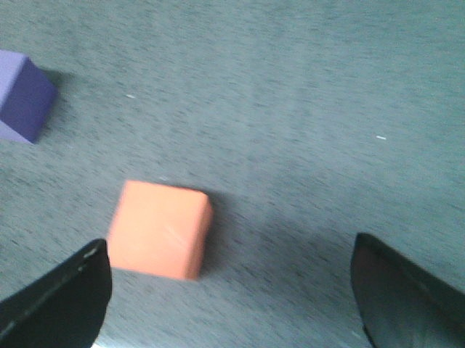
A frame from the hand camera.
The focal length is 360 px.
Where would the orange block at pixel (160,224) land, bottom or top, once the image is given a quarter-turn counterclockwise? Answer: bottom
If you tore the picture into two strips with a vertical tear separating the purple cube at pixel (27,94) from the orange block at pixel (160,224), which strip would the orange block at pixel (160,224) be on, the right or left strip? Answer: right
